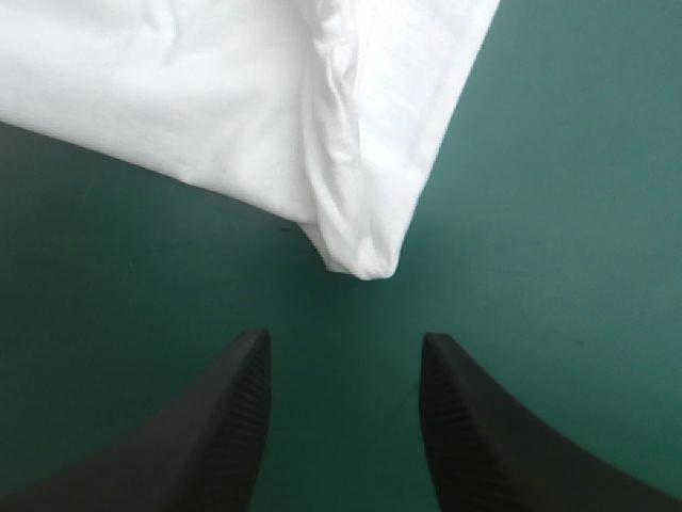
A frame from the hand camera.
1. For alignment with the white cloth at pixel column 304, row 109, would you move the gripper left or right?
left
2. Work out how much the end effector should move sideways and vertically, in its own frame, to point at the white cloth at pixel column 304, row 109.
left 1 centimeter; up 5 centimeters
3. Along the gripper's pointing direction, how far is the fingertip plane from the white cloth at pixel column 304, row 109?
9 centimeters
